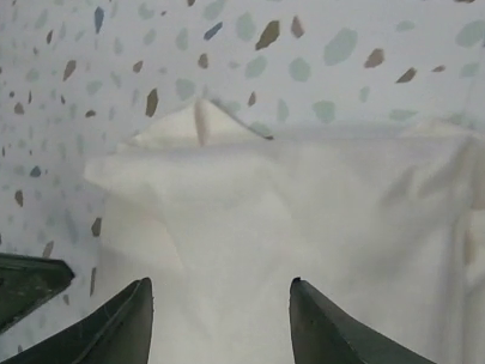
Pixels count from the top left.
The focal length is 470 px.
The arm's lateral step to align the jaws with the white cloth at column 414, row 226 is 8 cm right.
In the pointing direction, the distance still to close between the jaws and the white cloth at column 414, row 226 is 5 cm.
